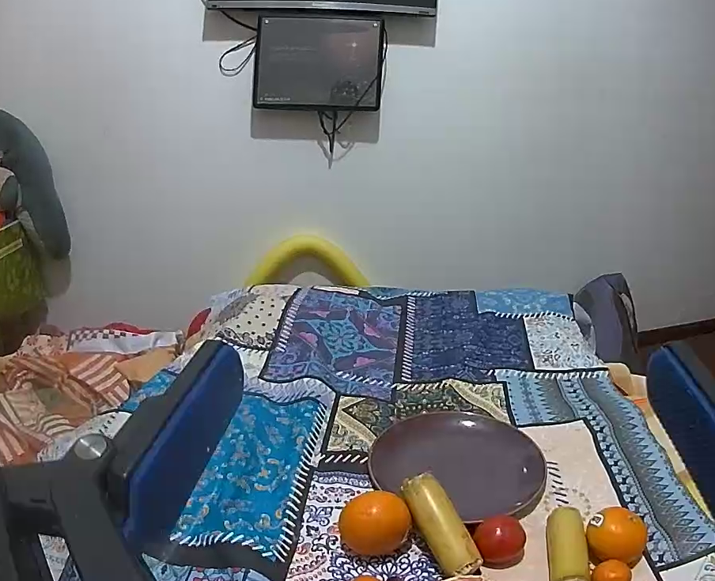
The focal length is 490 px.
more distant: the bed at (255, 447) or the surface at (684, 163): The surface at (684, 163)
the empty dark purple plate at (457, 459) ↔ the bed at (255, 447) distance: 0.23 m
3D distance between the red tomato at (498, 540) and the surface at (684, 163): 1.87 m
